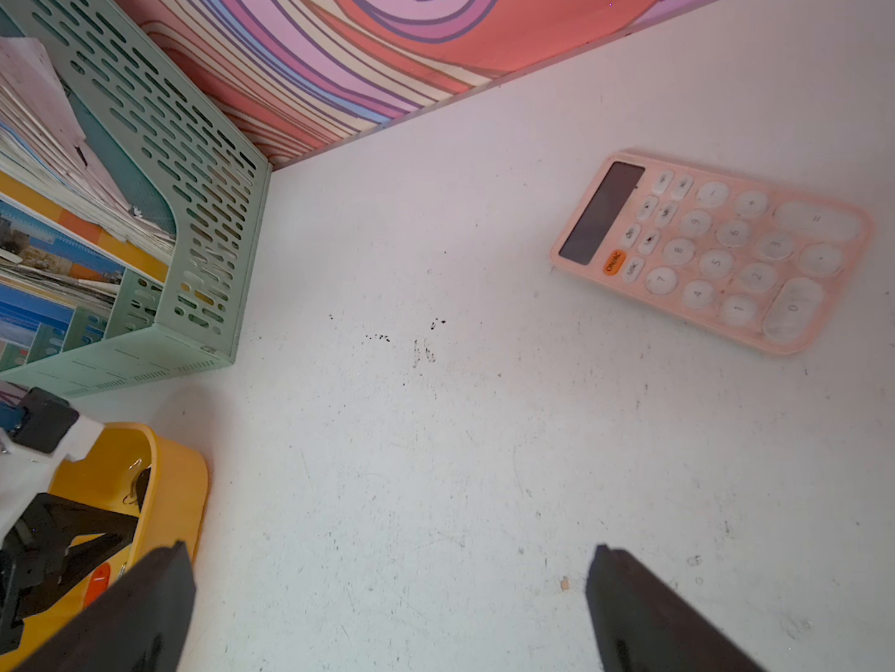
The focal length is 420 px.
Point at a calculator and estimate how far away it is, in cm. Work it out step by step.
Pixel: (734, 251)
Edge pixels: (683, 318), (737, 176)
Span in the image = sqrt((737 - 683)^2 + (318 - 176)^2) = 152 px
Physical span ≈ 8.9 cm
Depth = focal length * physical span / span in the image = 420 * 8.9 / 152 = 24.6 cm
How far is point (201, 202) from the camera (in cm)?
43.8
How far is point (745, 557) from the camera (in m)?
0.20
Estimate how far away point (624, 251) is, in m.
0.27
